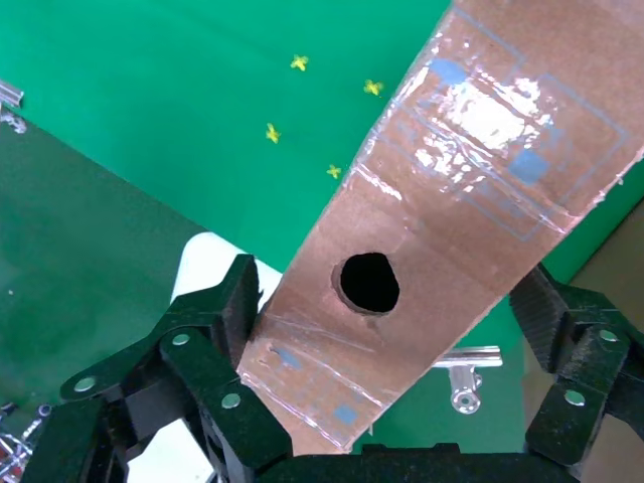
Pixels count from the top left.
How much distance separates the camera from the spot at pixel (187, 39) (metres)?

0.382m

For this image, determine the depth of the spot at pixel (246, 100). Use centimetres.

39.0cm

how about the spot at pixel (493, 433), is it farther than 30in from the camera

No

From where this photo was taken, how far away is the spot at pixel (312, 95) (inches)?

14.3in

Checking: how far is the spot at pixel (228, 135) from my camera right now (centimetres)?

41.2cm

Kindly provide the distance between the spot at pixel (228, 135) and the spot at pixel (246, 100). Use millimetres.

39mm

